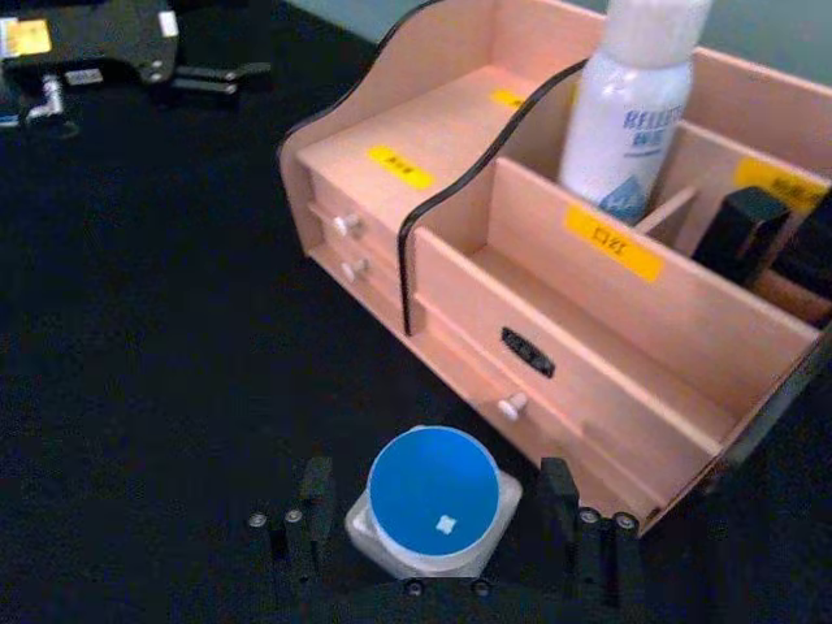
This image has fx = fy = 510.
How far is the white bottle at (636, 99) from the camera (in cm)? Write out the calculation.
Actual size ≈ 4.3 cm
Endpoints: (581, 79), (681, 116)
Size in the image = √((681 - 581)² + (116 - 79)²) = 107 px
Distance from the camera = focal length · actual size / size in the image = 510 · 4.3 / 107 = 20.5 cm
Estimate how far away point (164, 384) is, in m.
0.304
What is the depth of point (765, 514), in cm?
24.5
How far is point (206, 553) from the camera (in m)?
0.243
